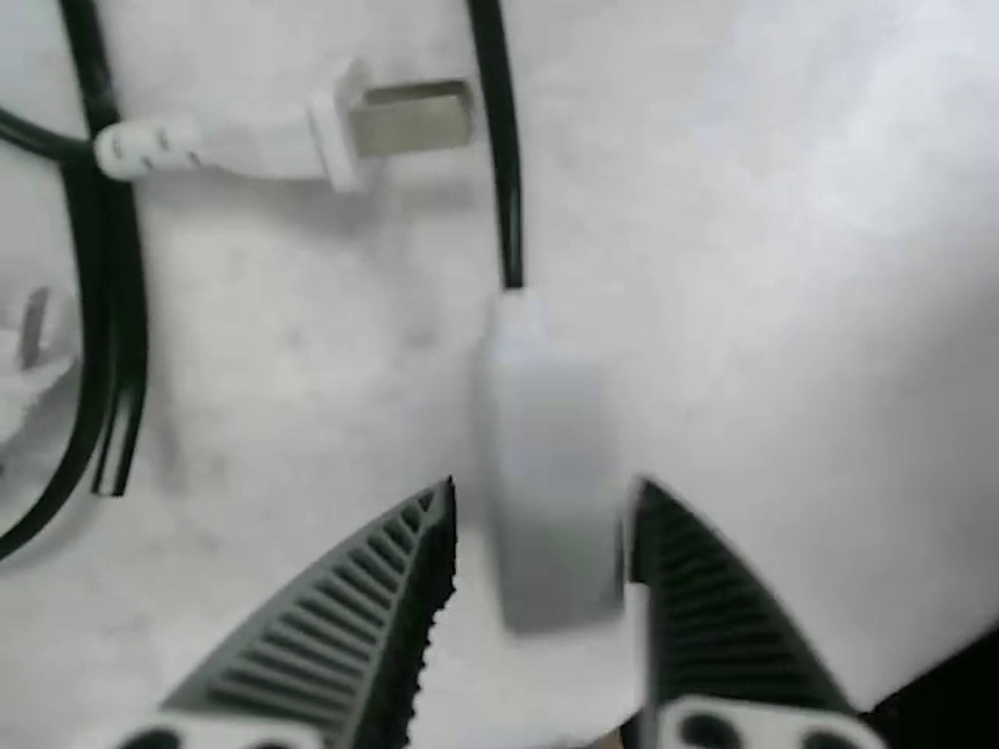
### How wide should I open the fingers to get around the white outlet socket at (547, 423)? Round it. Write numbers in words.
One inch

### Could you check which is nearer to the camera, the loose two-prong plug at (298, 141) or the bench at (812, 234)?
The loose two-prong plug

### In this picture, how far from the camera is the white outlet socket at (547, 423)? Round it. Write numbers in words.
Five inches

